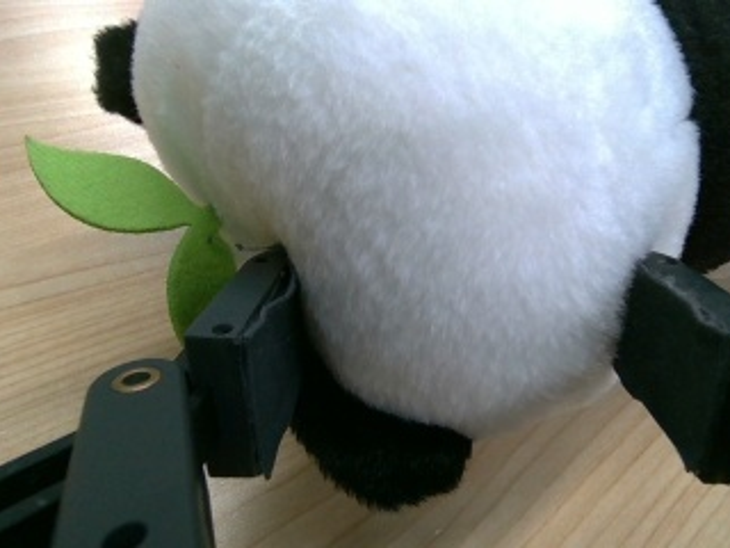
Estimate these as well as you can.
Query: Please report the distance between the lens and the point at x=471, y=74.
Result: It's about 8.6 centimeters away.
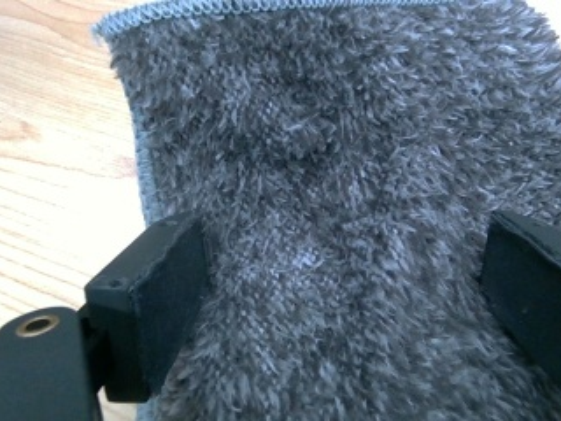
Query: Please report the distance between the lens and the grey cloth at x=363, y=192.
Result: It's about 9.6 centimeters away.
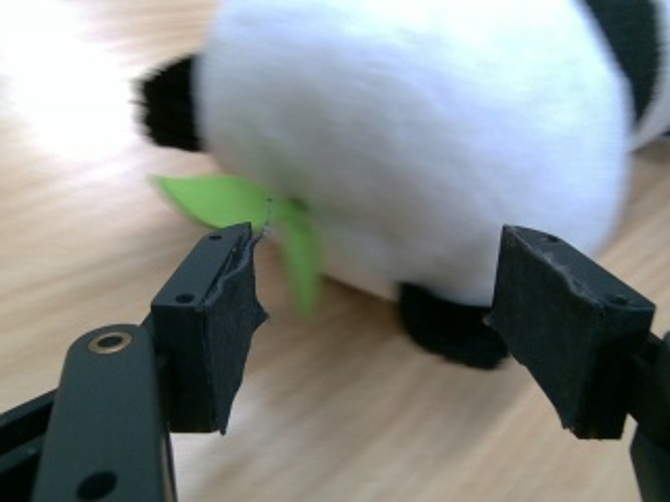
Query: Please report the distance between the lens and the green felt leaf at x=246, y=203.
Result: It's about 13.4 centimeters away.
